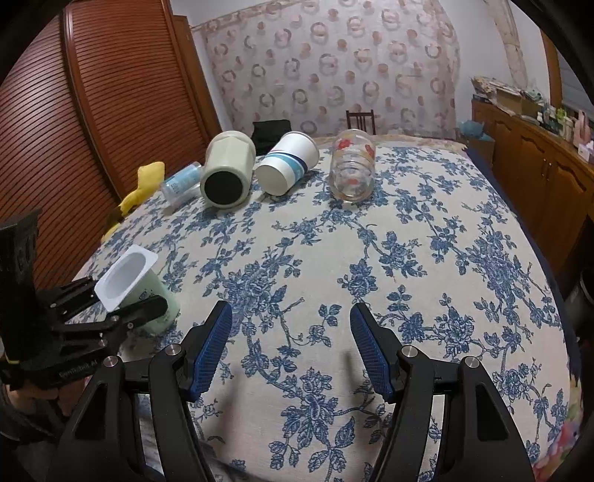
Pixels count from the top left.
(1) which of the yellow plush toy and the white paper cup located at <296, 154> does the camera see from farther away
Solution: yellow plush toy
(2) Give me the width of the white paper cup located at <296, 154>, please. I need it in mm. Just the number.
Solution: 55
